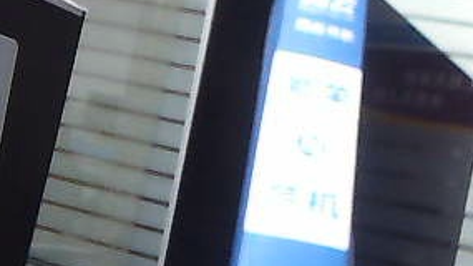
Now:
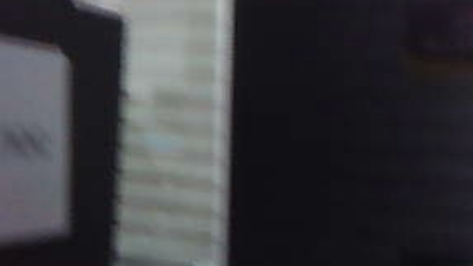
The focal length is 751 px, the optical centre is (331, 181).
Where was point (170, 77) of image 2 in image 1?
[116, 82]
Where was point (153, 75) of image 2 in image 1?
[93, 77]
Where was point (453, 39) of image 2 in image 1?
[404, 92]
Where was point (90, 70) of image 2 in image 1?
[39, 62]
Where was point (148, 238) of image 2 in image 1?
[66, 240]
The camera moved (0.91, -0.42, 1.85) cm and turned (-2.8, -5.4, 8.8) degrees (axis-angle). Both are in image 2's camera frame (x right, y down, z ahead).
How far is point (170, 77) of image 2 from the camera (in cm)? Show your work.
In image 1: (116, 82)
Lens distortion: small
Without the rotation = (116, 82) rotated by (2.8, 5.4, -8.8) degrees = (174, 75)
Shift in x = 174 - 170 = 4 px, too small to triangulate
Estimated depth: about 167.4 cm
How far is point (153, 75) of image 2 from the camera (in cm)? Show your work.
In image 1: (93, 77)
Lens distortion: small
Without the rotation = (93, 77) rotated by (2.8, 5.4, -8.8) degrees = (152, 74)
Shift in x = 152 - 153 = -1 px, too small to triangulate
Estimated depth: about 168.9 cm
